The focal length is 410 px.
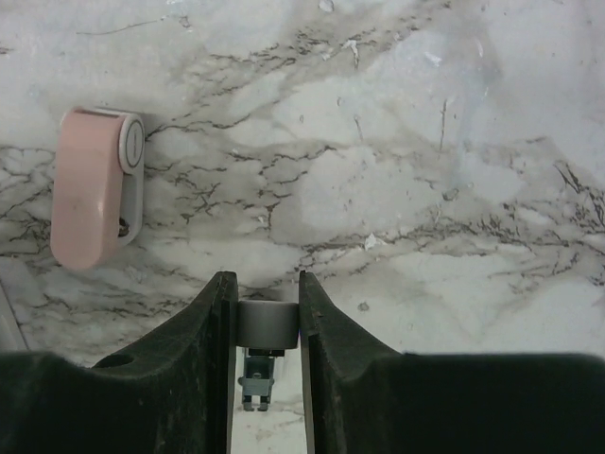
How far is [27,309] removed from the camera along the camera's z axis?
21.5 centimetres

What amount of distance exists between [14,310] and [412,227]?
217mm

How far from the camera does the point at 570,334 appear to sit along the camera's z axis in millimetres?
230

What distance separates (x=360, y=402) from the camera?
0.045 meters

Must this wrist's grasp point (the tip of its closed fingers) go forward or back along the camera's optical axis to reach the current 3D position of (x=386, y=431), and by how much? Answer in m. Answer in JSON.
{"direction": "back", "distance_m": 0.112}

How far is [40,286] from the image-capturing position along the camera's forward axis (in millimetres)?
210

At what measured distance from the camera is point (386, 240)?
0.208 m

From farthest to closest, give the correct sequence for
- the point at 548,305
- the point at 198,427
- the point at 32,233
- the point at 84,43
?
the point at 548,305 → the point at 32,233 → the point at 84,43 → the point at 198,427

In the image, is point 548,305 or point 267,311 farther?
point 548,305

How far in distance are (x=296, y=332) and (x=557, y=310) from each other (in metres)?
0.164

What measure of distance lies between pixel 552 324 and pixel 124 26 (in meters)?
0.260

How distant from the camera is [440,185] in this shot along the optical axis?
0.199 metres

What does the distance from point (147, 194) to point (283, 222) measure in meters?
0.067

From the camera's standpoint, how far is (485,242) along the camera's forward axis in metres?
0.210

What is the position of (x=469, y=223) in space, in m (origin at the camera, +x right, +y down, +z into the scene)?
(0.082, -0.002, 0.206)

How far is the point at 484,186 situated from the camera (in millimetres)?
200

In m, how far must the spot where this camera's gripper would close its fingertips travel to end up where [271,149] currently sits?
0.070

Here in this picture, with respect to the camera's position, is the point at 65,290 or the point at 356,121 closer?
the point at 356,121

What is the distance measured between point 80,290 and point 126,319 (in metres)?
0.028

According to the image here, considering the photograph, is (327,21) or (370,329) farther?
(370,329)

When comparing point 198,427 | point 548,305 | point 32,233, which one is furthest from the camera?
point 548,305

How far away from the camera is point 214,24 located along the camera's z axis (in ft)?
0.565

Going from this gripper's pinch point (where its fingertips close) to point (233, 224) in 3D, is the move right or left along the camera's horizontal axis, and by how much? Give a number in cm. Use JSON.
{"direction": "left", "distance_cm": 2.2}

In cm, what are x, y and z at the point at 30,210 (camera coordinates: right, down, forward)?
(-13.6, -0.8, 19.7)

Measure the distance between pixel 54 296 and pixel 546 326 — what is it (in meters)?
0.267

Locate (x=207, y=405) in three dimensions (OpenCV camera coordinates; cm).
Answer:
(-2.0, 3.7, 8.3)

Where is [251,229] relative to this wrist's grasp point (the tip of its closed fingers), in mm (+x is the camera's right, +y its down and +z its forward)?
(-13, -18, 55)
